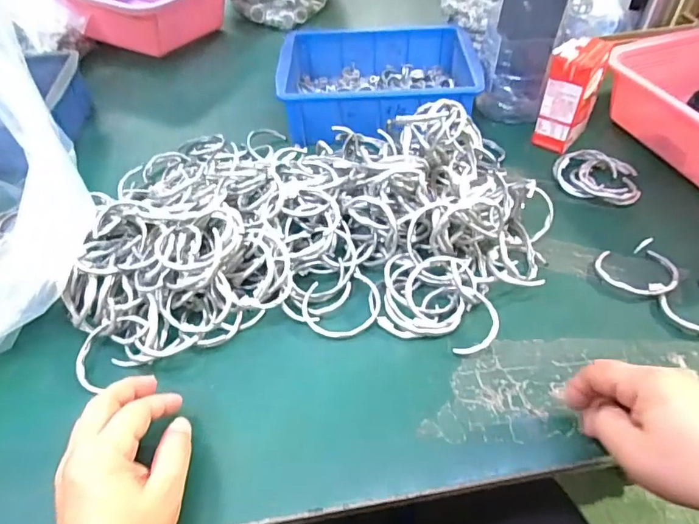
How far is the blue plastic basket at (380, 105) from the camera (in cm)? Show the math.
Opposite edges: (275, 90), (481, 65)
Physical span ≈ 27.6 cm
Span in pixels = sqrt((481 - 275)^2 + (90 - 65)^2) = 208 px
Focal length ≈ 460 px
Distance from the camera = focal length * physical span / span in pixels = 460 * 27.6 / 208 = 61.0 cm
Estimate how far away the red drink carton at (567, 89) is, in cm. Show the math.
Opposite edges: (586, 37), (553, 152)
Physical span ≈ 13.7 cm
Span in pixels = sqrt((586 - 553)^2 + (152 - 37)^2) = 120 px
Distance from the camera = focal length * physical span / span in pixels = 460 * 13.7 / 120 = 52.5 cm
